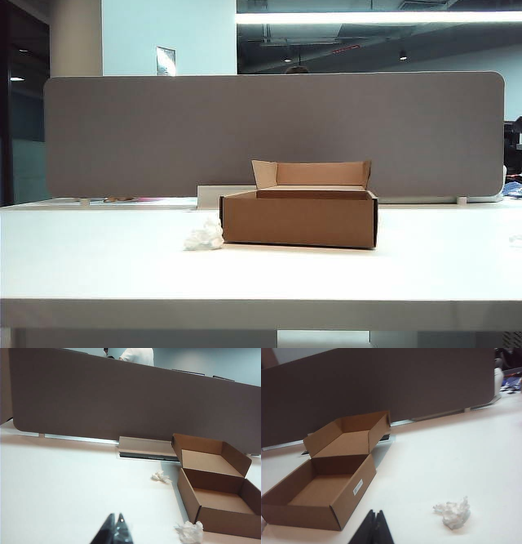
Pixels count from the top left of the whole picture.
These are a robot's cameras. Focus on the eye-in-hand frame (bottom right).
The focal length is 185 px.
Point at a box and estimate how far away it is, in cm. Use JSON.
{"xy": [331, 491], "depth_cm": 47.4}
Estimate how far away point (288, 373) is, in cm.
71.6
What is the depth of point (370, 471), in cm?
47.4
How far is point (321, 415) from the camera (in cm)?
79.5
